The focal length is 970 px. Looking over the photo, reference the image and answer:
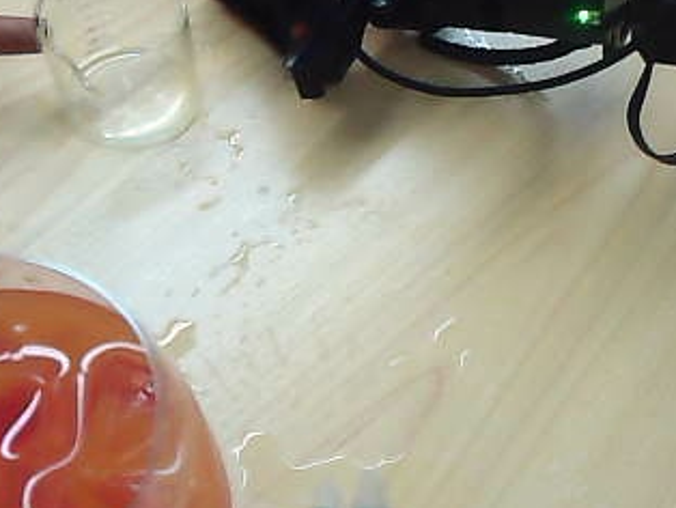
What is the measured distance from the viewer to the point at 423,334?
0.390 metres

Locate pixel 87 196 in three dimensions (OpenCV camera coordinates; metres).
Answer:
(-0.105, -0.025, 0.423)

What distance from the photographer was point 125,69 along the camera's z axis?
45.9cm

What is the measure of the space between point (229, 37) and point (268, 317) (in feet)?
0.503

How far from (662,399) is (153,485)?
262mm

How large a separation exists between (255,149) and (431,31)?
95 mm

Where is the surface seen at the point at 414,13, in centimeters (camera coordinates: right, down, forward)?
(3.3, -10.6, 42.3)

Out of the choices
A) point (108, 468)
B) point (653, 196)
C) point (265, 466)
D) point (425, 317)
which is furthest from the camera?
point (653, 196)

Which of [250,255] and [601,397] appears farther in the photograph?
[250,255]

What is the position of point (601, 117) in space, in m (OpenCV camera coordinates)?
(0.124, -0.064, 0.448)

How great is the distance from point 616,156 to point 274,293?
0.169 metres

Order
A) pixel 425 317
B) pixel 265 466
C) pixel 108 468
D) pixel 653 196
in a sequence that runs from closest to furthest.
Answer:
pixel 108 468 → pixel 265 466 → pixel 425 317 → pixel 653 196

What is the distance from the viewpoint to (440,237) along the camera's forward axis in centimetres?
41.3

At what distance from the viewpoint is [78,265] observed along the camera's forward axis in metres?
0.405

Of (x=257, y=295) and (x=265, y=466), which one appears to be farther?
(x=257, y=295)

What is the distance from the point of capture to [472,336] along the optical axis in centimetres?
38.9

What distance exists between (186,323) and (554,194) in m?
0.166

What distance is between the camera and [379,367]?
0.382 m

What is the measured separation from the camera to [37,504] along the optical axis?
17.1cm

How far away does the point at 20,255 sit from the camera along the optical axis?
40.8 centimetres

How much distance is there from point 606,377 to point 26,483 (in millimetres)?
260

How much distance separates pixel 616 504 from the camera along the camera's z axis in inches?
13.97
